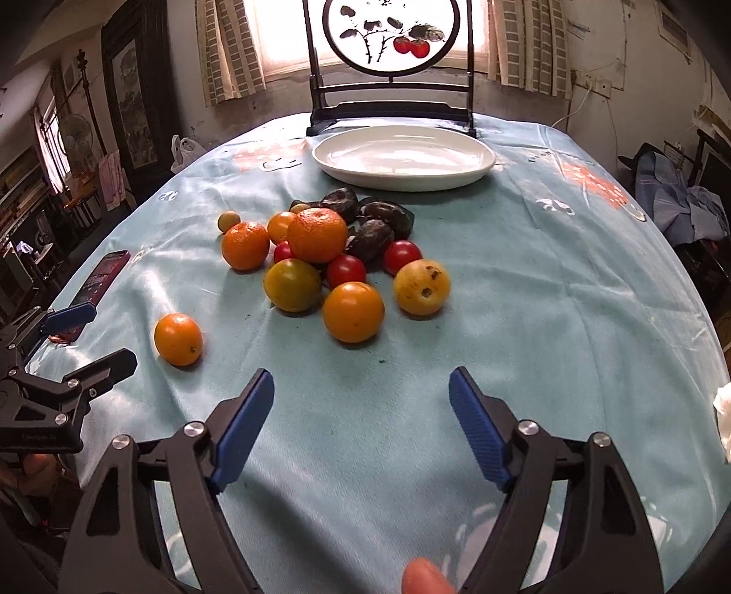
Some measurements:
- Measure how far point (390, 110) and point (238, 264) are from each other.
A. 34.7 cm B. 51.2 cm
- B.
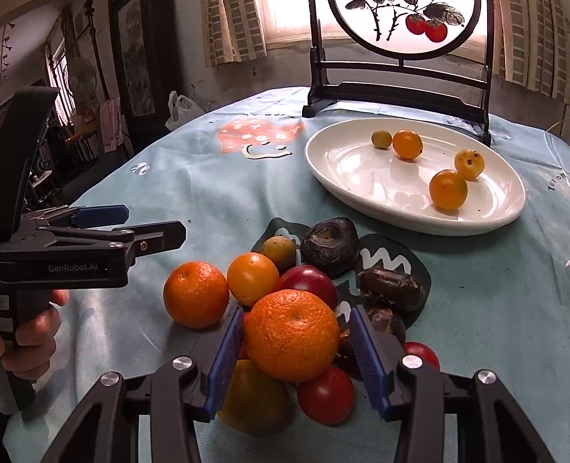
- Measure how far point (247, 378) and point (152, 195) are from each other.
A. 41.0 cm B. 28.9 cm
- B.
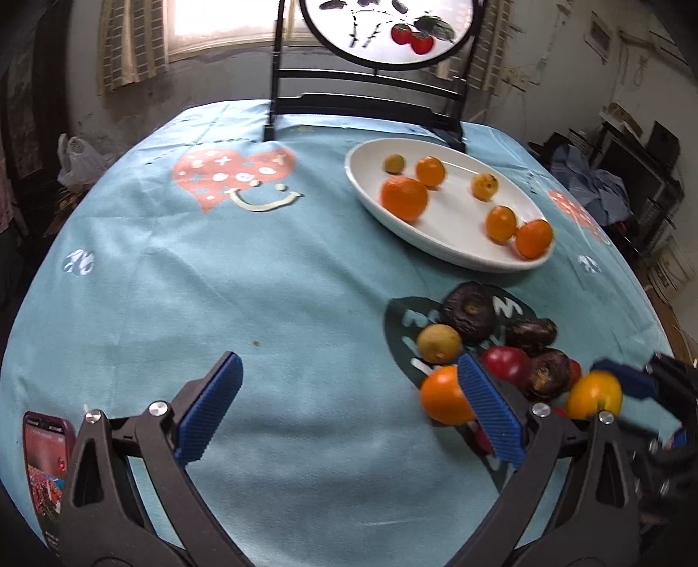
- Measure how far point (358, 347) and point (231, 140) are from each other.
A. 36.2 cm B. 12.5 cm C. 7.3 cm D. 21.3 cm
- A.
